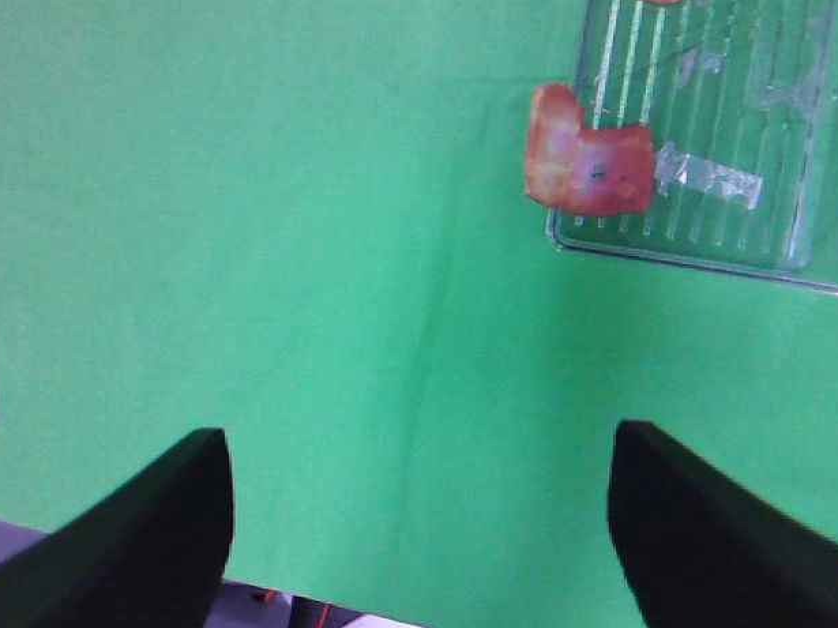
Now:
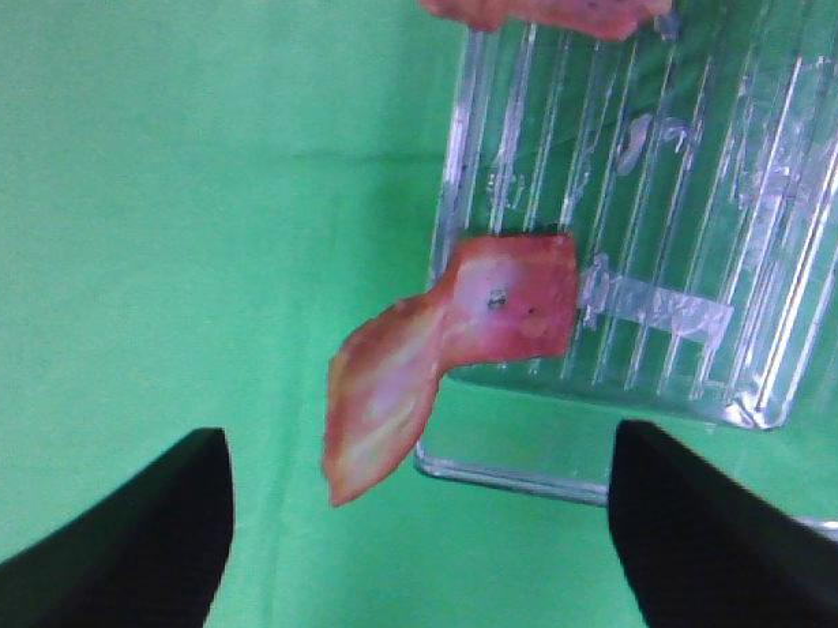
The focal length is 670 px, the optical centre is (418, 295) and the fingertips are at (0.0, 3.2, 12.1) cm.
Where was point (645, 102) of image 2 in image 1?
[691, 43]
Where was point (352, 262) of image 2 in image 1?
[495, 151]
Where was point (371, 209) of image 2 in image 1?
[511, 114]
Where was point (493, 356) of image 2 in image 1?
[596, 212]
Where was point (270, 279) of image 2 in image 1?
[436, 165]
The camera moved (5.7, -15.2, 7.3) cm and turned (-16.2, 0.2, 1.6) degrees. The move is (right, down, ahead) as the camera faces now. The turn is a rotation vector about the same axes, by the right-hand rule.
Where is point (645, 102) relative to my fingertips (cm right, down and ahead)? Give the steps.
Same point in image 1: (691, 43)
Lens distortion: small
Corrected for the turn = (691, 43) rotated by (16.2, -0.2, -1.6) degrees = (723, -215)
Parallax in y = -215 − 102 = -317 px
Pixels from centre = -215 − 295 = -510 px
Depth = (focal length × move down − pixels from centre × move ahead) / parallax = (670 × (-15.2) − (-510) × 7.3) / (-317) = (-10184 − (-3723)) / (-317) = -6461 / (-317) = 20.4 cm
Right of the camera = (x − centre x) × depth / focal length = (645 − 418) × 20.4 / 670 = 6.9 cm
Down from the camera = (y − centre y) × depth / focal length = (102 − 295) × 20.4 / 670 = -5.9 cm
Offset = (right, down, depth) − fingertips = (6.9, -5.9, 20.4) − (0.0, 3.2, 12.1) = (6.9, -9.1, 8.3) cm
Between the fingers? no
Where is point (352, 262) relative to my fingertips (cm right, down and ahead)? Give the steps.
Same point in image 1: (495, 151)
Lens distortion: small
Corrected for the turn = (495, 151) rotated by (16.2, -0.2, -1.6) degrees = (494, -69)
Parallax in y = -69 − 262 = -331 px
Pixels from centre = -69 − 295 = -364 px
Depth = (focal length × move down − pixels from centre × move ahead) / parallax = (670 × (-15.2) − (-364) × 7.3) / (-331) = (-10184 − (-2657.2)) / (-331) = -7526.8 / (-331) = 22.7 cm
Right of the camera = (x − centre x) × depth / focal length = (352 − 418) × 22.7 / 670 = -2.2 cm
Down from the camera = (y − centre y) × depth / focal length = (262 − 295) × 22.7 / 670 = -1.1 cm
Offset = (right, down, depth) − fingertips = (-2.2, -1.1, 22.7) − (0.0, 3.2, 12.1) = (-2.2, -4.3, 10.6) cm
Between the fingers? no
